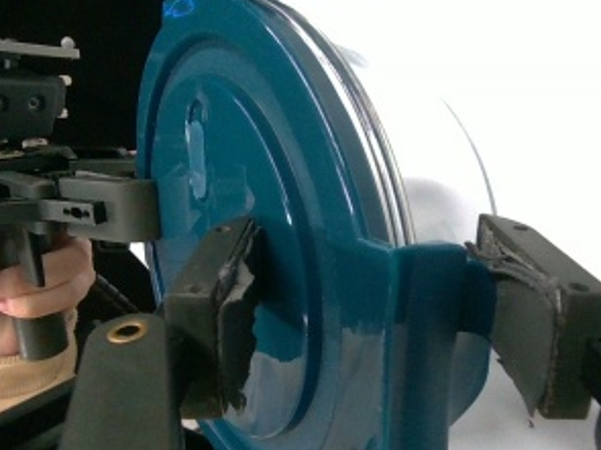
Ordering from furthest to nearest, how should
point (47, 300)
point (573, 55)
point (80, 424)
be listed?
1. point (47, 300)
2. point (573, 55)
3. point (80, 424)

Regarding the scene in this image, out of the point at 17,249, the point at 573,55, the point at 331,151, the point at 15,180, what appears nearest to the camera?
the point at 331,151

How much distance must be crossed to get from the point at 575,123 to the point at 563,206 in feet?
0.103

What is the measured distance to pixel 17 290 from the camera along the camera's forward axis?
0.230m

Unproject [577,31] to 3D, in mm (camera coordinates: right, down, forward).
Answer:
(105, -73, 160)

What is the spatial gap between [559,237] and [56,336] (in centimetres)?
26.1

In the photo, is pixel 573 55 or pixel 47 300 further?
pixel 47 300

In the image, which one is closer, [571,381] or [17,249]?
[571,381]

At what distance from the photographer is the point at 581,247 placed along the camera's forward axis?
0.136 m

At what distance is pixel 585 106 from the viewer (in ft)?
0.487

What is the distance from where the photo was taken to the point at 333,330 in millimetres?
80

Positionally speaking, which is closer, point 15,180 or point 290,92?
point 290,92

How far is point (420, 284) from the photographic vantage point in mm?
67

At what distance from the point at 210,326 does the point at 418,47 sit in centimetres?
20.7

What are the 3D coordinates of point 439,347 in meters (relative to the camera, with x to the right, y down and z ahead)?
(0.023, 0.020, 0.071)

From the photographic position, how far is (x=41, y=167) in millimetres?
229

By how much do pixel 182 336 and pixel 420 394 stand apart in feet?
0.128

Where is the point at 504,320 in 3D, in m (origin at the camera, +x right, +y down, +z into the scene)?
(0.037, 0.017, 0.077)

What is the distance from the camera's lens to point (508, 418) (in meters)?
0.137

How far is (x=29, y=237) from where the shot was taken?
19.3 centimetres

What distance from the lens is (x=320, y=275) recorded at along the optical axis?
8.0 cm

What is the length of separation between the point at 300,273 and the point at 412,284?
2.3 cm
